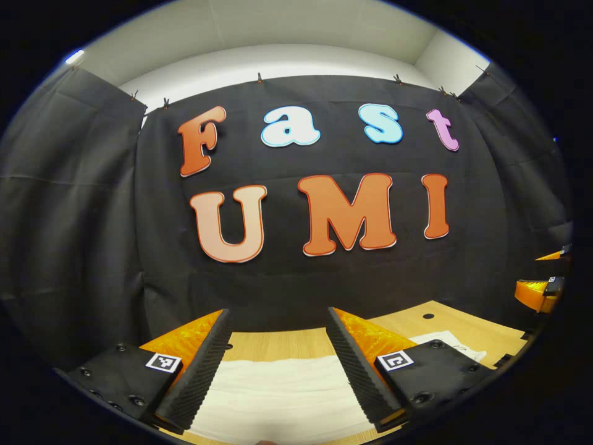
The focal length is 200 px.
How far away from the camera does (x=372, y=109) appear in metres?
0.806

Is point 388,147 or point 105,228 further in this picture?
point 388,147

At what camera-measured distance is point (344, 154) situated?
2.583ft

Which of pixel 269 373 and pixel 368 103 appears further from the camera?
pixel 368 103

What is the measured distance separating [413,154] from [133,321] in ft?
5.175

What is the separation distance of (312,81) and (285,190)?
0.725 meters

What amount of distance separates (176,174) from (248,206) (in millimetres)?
404

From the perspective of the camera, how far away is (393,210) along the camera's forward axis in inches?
30.83

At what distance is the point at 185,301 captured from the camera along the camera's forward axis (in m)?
0.722

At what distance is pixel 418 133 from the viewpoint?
805 millimetres

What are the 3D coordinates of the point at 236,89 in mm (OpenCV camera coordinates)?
(-286, -798, 778)

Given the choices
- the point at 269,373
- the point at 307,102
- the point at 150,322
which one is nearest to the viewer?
the point at 269,373

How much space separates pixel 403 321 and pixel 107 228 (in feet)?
4.630

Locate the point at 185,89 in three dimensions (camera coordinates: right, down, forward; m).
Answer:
(-0.664, -0.967, 0.827)

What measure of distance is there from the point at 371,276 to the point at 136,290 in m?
1.046

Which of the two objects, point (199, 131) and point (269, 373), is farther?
point (199, 131)

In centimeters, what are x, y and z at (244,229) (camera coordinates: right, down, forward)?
(-20.5, 3.2, 75.6)

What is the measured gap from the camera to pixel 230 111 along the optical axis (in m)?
0.767

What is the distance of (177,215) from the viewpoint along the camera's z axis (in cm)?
74.5

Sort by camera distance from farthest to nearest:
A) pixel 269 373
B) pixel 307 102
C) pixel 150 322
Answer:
1. pixel 307 102
2. pixel 150 322
3. pixel 269 373

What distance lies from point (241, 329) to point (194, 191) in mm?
717

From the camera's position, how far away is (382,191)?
30.33 inches

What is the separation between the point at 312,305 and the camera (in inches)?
30.12
